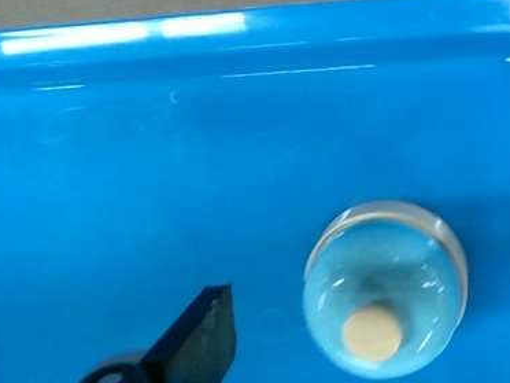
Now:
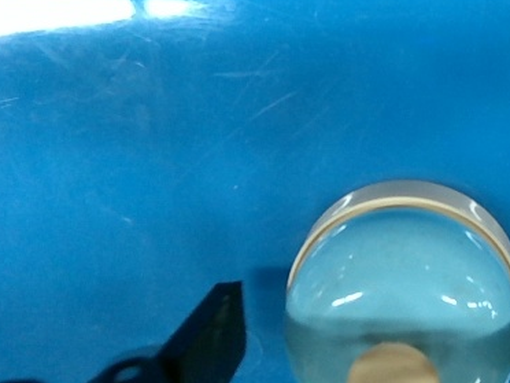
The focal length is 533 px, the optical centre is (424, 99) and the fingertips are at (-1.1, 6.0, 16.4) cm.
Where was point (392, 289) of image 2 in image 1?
[371, 274]
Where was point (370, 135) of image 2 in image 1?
[358, 169]
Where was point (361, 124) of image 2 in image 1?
[350, 161]
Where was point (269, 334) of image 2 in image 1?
[292, 304]
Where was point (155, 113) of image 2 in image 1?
[190, 151]
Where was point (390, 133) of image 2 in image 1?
[371, 167]
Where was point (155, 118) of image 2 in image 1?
[190, 154]
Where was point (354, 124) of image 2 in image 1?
[346, 162]
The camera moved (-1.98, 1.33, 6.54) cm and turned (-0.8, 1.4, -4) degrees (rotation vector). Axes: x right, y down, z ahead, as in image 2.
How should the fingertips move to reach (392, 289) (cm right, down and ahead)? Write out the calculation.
Match in image 1: (371, 274)
Lens distortion: small
Corrected for the turn = (371, 274) rotated by (0.8, -1.4, 4) degrees = (346, 262)
Shift in x = 346 − 392 = -46 px
Pixels from centre = 346 − 424 = -78 px
Depth = (focal length × move right − pixels from centre × move ahead) / shift = (533 × (-1.98) − (-78) × 6.54) / (-46) = (-1055.34 − (-510.12)) / (-46) = -545.22 / (-46) = 11.9 cm
Right of the camera = (x − centre x) × depth / focal length = (392 − 424) × 11.9 / 533 = -0.7 cm
Down from the camera = (y − centre y) × depth / focal length = (289 − 99) × 11.9 / 533 = 4.2 cm
From the fingertips = (right, down, depth) − fingertips = (-0.7, 4.2, 11.9) − (-1.1, 6.0, 16.4) = (0.4, -1.8, -4.5) cm
Between the fingers? no
